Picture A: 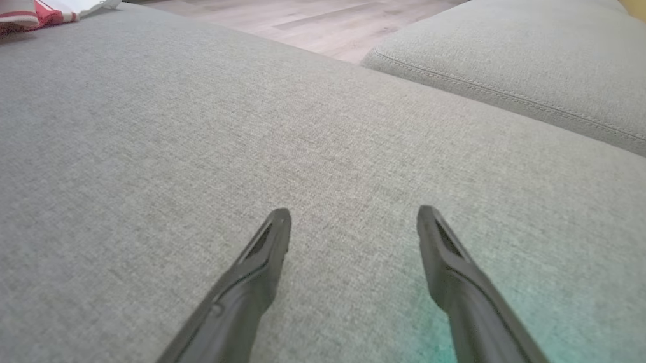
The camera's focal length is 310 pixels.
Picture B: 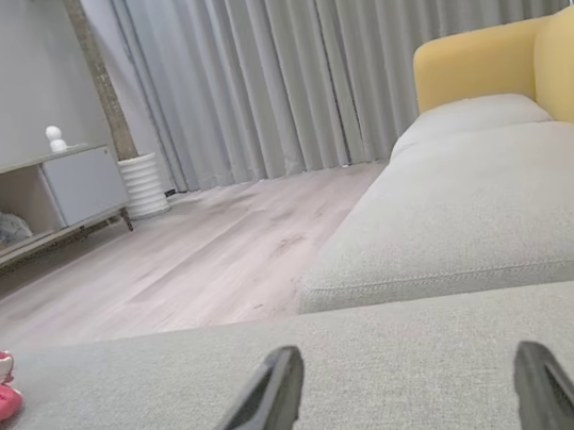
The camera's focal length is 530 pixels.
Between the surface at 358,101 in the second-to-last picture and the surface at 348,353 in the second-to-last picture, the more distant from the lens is the surface at 358,101 in the second-to-last picture.
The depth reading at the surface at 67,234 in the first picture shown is 115 mm.
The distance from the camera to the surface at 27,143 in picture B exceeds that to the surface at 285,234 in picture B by 817 mm.
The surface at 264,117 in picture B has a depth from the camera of 3995 mm.
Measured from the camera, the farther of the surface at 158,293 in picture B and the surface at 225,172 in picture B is the surface at 225,172 in picture B.
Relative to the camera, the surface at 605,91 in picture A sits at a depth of 352 mm.
